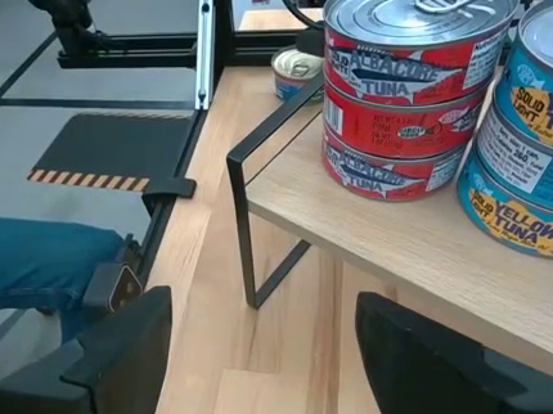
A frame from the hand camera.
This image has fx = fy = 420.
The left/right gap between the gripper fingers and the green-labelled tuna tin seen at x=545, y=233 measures 0.14 m to the right.
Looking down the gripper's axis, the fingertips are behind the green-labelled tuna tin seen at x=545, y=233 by 0.09 m.
